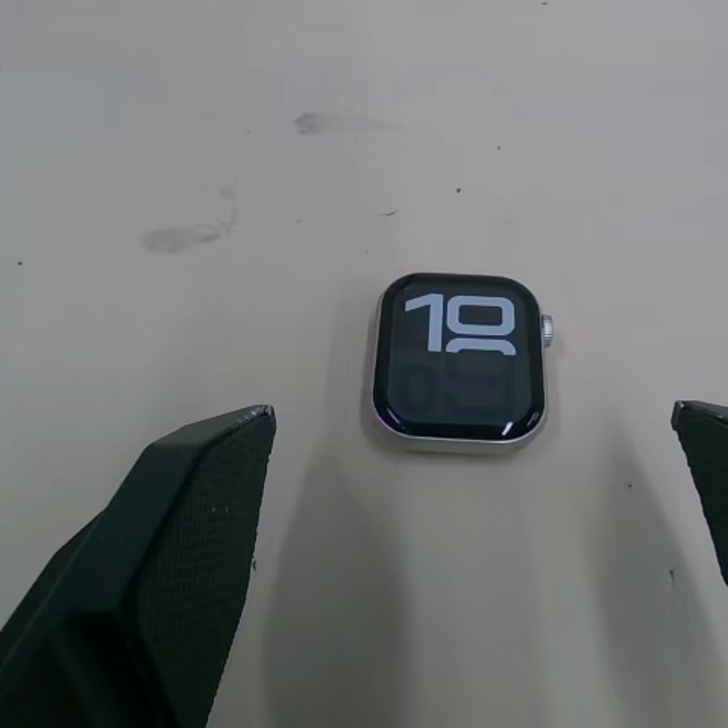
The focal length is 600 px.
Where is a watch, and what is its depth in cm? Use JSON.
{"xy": [460, 340], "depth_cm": 12.6}
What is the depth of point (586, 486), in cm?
11.9
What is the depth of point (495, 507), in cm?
11.6
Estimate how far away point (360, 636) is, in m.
0.10
